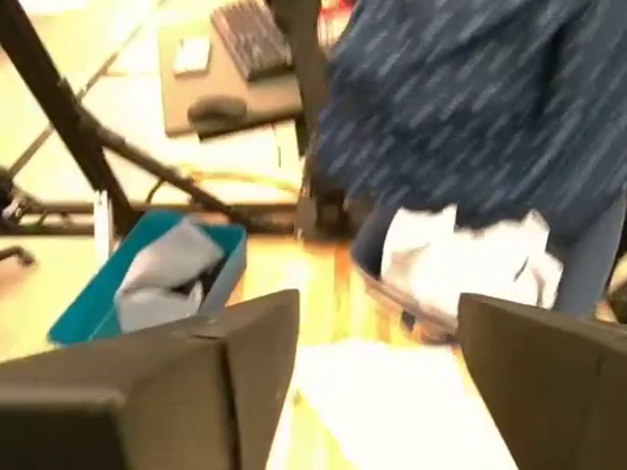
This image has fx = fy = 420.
Prompt: Need to know if pixel [76, 235] is further from the camera than pixel [561, 272]. Answer yes or no.
Response: yes

Prompt: Distance from pixel [425, 293] to pixel [204, 90]? Report lengths in centimetres. Tell me briefly.
Response: Best guess: 73 centimetres.

Prompt: depth of pixel [297, 169]
Report lengths in centimetres. Answer in a sentence.
Response: Its depth is about 93 centimetres.

